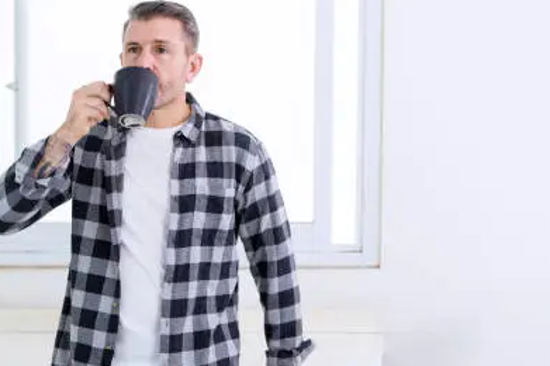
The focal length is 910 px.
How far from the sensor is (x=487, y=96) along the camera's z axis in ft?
8.17

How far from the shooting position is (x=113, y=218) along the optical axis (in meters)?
1.71

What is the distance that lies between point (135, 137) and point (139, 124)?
6.3 inches

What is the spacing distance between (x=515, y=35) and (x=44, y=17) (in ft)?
4.40

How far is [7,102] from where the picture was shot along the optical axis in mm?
2685

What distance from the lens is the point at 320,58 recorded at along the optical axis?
2559mm

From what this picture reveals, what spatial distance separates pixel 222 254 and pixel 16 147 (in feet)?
3.79

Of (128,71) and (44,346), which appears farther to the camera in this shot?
(44,346)

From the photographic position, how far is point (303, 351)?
73.2 inches

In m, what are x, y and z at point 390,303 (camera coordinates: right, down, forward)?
(0.32, 0.34, 2.57)

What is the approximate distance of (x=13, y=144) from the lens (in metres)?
2.69

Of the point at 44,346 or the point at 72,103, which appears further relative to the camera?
the point at 44,346

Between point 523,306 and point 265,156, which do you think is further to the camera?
point 523,306

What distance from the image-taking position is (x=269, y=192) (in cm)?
181

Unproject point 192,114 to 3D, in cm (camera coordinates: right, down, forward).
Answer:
(-16, -13, 178)

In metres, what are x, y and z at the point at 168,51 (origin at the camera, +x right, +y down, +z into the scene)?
(-0.20, -0.25, 1.73)

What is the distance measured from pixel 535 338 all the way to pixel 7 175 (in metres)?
1.54

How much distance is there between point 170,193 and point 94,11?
114cm

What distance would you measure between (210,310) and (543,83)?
4.08 ft

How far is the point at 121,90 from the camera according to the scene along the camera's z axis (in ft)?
5.22

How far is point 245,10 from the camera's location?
2.63 metres
